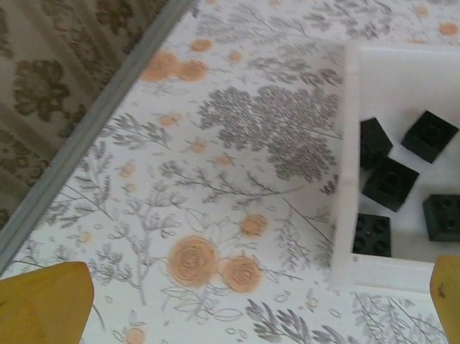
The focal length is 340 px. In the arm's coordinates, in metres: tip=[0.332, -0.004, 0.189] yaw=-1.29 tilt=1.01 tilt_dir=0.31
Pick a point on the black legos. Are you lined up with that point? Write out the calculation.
Black legos: at (406, 172)
Spot straight below the gripper: (271, 328)
Error right in the picture ≈ 0.110 m
Error up in the picture ≈ 0.106 m
Picture right, in the arm's axes = (cos(yaw), sin(yaw)) = (cos(-1.29), sin(-1.29)) = (0.277, -0.961)
Picture up, in the arm's axes = (-sin(yaw), cos(yaw)) = (0.961, 0.277)
Move = error right × picture right + error up × picture up = 0.110 × (0.277, -0.961) + 0.106 × (0.961, 0.277) = (0.132, -0.076) m
Target = tip + move = (0.332, -0.004) + (0.132, -0.076) = (0.464, -0.080) m
Distance to move = √(0.132² + (-0.076)²) = 0.152 m
Lined up (within 0.02 m)? 0.152 ≥ 0.02, so no
